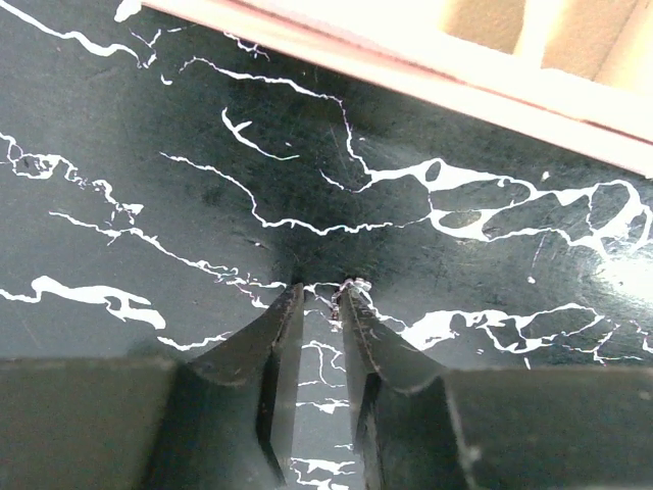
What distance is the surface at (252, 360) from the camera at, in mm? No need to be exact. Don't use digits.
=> Eighty-one millimetres.
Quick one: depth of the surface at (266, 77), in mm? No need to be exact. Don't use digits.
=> One hundred twenty-three millimetres.
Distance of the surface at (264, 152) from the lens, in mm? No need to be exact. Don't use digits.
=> One hundred thirty-two millimetres.
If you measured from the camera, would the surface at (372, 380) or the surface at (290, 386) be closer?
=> The surface at (372, 380).
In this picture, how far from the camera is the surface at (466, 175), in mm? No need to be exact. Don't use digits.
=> One hundred thirty-three millimetres.
